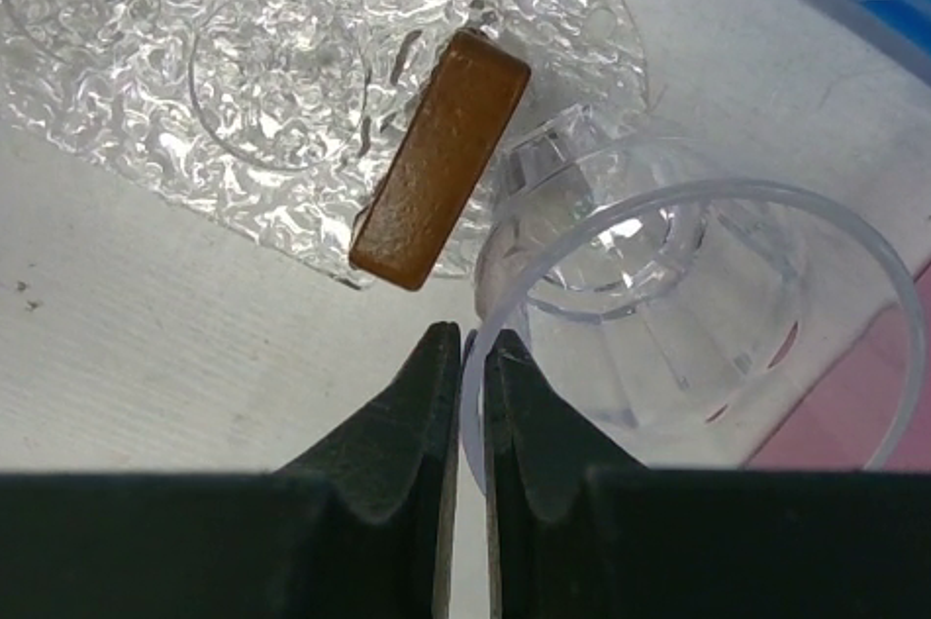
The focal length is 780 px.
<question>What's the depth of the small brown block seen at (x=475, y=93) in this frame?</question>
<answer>163 millimetres</answer>
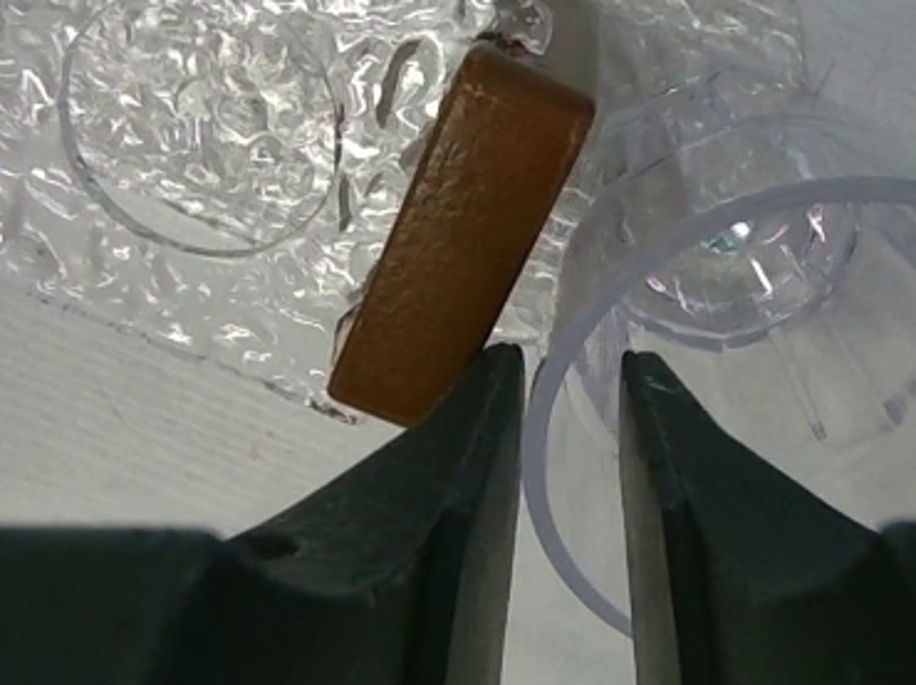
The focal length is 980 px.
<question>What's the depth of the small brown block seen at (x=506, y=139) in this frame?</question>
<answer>127 millimetres</answer>
